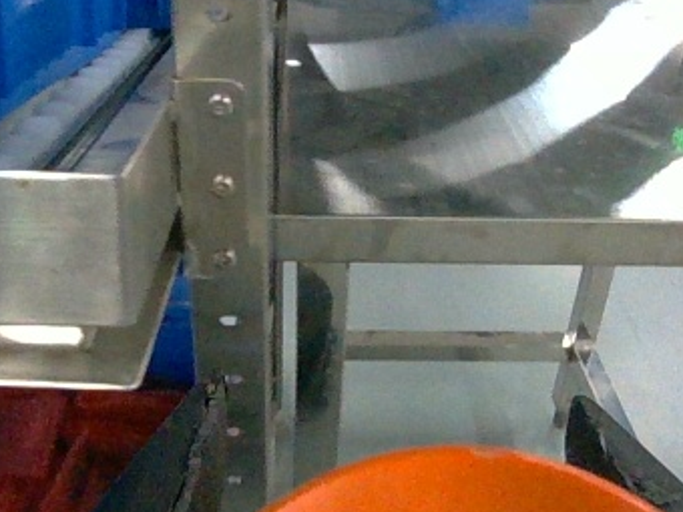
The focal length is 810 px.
<question>Tell me how far into the scene the point at 535,145 sits, measured from the camera. Report lengths in centimeters. Format: JSON</question>
<answer>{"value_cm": 67.6}</answer>
<question>From the camera, how far is the point at 597,247? Report lengths in centimeters. Format: JSON</question>
<answer>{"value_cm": 58.4}</answer>
<question>Figure out whether the point at 69,464 or the point at 545,17 is nearer the camera. Format: JSON</question>
<answer>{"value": "point at 69,464"}</answer>
<question>Need depth of the point at 19,127 from the camera. Report lengths in centimeters. Format: JSON</question>
<answer>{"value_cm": 45.8}</answer>
<question>Can you estimate how far the point at 545,17 is from the point at 35,318? Report lengths in centimeters. Format: JSON</question>
<answer>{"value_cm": 83.1}</answer>
<question>Between the point at 19,127 and the point at 69,464, how far is it? Report lengths in centimeters. Format: JSON</question>
<answer>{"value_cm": 49.1}</answer>
